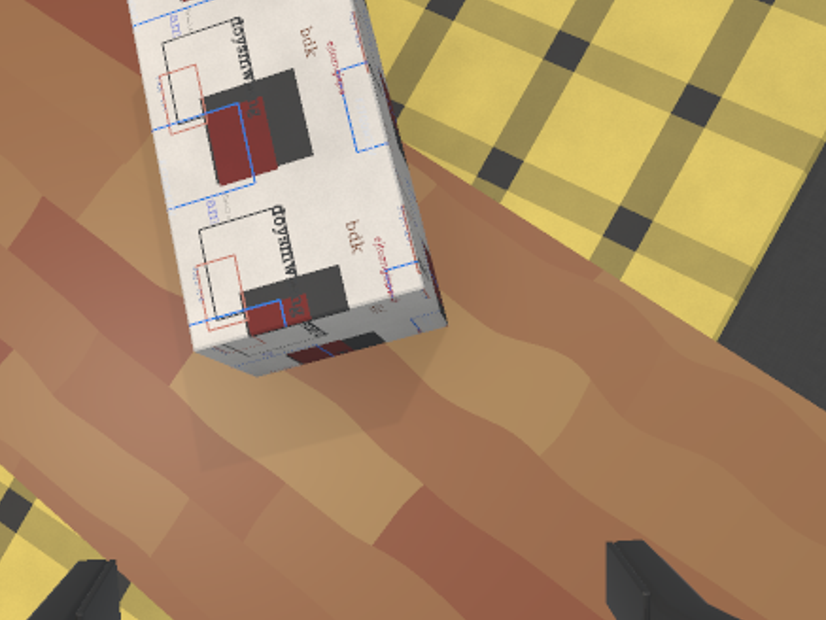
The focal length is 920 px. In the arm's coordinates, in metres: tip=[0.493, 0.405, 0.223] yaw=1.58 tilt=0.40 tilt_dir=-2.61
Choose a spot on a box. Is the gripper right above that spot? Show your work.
Box: at (280, 163)
Spot straight below the gripper: (458, 540)
Error right in the image ≈ -0.044 m
Error up in the image ≈ 0.124 m
Image right, in the arm's axes = (cos(yaw), sin(yaw)) = (cos(1.58), sin(1.58)) = (-0.009, 1.000)
Image up, in the arm's axes = (-sin(yaw), cos(yaw)) = (-1.000, -0.009)
Move = error right * image right + error up * image up = -0.044 * (-0.009, 1.000) + 0.124 * (-1.000, -0.009) = (-0.124, -0.045) m
Target = tip + move = (0.493, 0.405) + (-0.124, -0.045) = (0.369, 0.360) m
Length of the move = sqrt((-0.124)^2 + (-0.045)^2) = 0.132 m
Lined up (within 0.02 m)? 0.132 >= 0.02, so no
